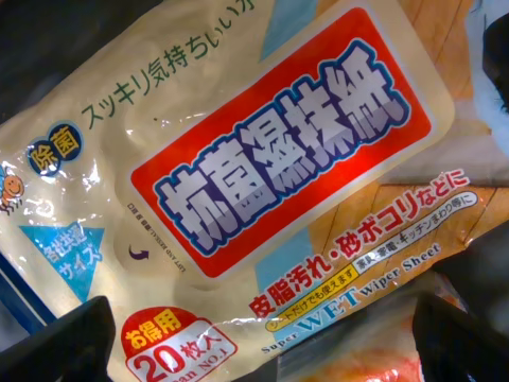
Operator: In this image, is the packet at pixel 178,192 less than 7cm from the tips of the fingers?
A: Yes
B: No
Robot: A
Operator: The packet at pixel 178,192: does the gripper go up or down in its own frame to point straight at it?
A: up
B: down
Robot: A
